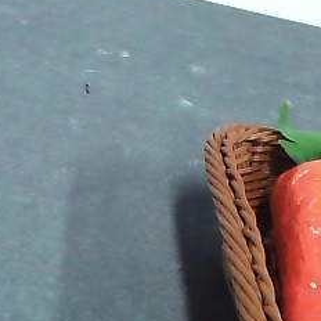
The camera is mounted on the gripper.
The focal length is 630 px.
depth at the orange carrot at (314, 269)	27.6cm.
depth at the spot at (127, 292)	30.3cm.
depth at the spot at (198, 89)	53.2cm.
depth at the spot at (72, 131)	41.7cm.
depth at the spot at (159, 243)	34.4cm.
depth at the spot at (193, 273)	32.9cm.
